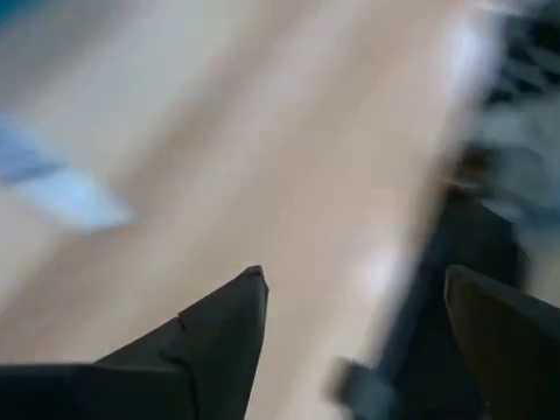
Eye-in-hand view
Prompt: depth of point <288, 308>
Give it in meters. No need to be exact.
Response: 0.22

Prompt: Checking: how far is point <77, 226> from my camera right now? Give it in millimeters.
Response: 164

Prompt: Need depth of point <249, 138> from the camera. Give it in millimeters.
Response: 215

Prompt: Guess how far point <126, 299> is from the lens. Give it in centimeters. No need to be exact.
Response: 17

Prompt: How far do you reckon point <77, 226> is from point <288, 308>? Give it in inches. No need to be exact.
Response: 5

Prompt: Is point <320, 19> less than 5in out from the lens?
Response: no

